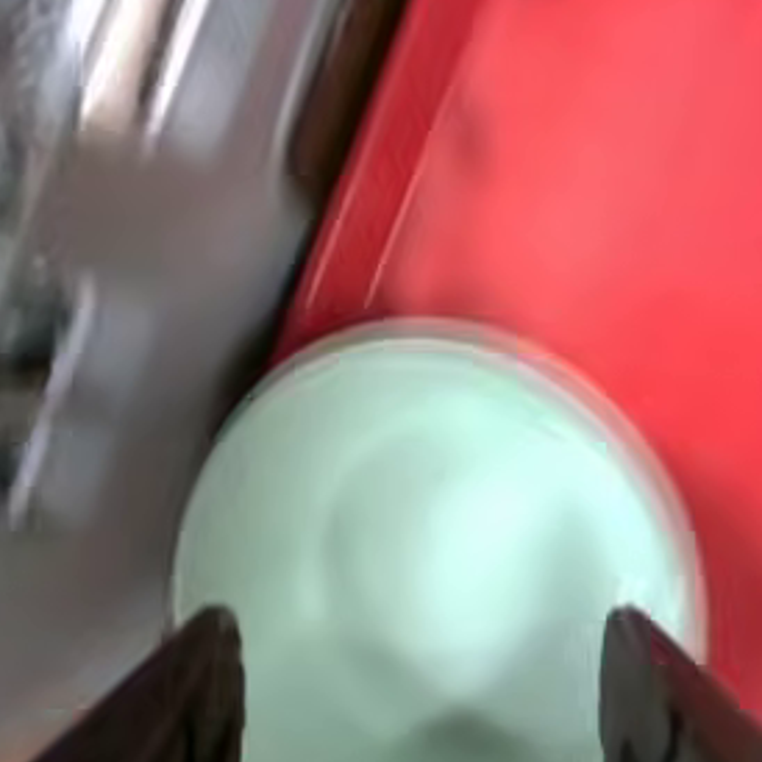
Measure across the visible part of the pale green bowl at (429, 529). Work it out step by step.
Real size ~ 13.6 cm
Edge pixels: (173, 571), (696, 571)
Size in the image = 696 - 173 = 523 px
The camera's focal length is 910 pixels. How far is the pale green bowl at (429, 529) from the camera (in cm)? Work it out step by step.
Distance = focal length * real size / size in the image = 910 * 13.6 / 523 = 23.7 cm
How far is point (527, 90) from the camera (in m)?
0.25
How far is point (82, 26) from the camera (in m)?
0.18
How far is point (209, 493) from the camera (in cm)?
24.3
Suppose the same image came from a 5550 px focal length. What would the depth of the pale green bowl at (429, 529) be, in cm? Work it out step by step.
Distance = focal length * real size / size in the image = 5550 * 13.6 / 523 = 144.3 cm
